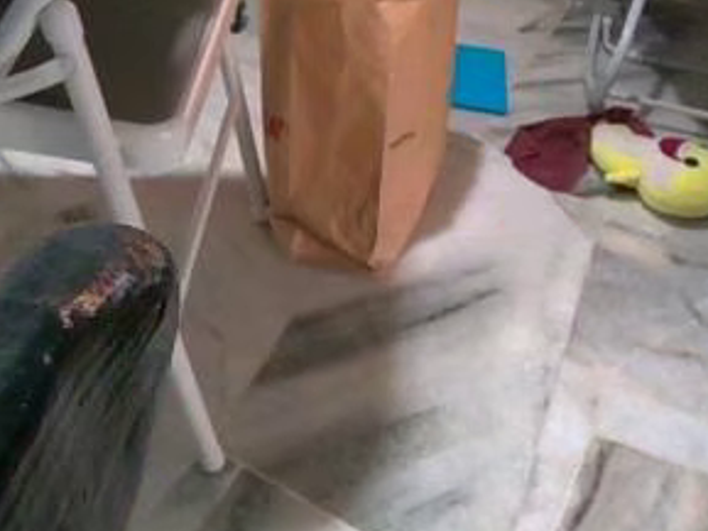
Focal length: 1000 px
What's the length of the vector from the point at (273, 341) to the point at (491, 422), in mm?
267 mm or so.
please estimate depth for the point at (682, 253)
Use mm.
Roughly 1378 mm from the viewpoint.
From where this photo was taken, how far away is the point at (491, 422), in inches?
Somewhere near 43.8 in.
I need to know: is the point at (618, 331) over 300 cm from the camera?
No
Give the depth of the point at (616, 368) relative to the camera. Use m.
It's roughly 1.195 m from the lens.
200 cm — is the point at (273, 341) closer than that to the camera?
Yes
